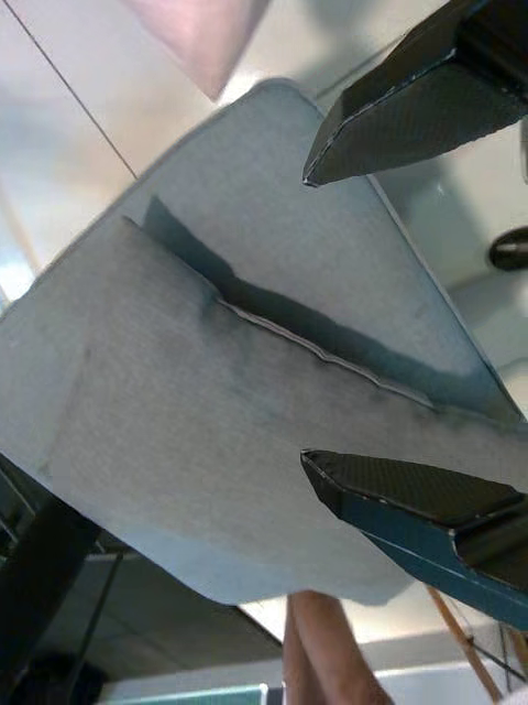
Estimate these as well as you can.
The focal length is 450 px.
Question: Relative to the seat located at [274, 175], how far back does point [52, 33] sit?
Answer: 314 millimeters.

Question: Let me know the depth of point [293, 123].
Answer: 318 millimeters.

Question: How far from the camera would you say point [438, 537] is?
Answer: 67 millimeters.

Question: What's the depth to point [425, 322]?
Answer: 376 millimeters.

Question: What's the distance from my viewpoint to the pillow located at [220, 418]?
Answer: 317 millimeters.

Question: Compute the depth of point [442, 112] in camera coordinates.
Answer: 80 millimeters.

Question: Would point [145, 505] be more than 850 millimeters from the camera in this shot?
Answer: No.

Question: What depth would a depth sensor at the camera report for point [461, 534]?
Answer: 65 millimeters.

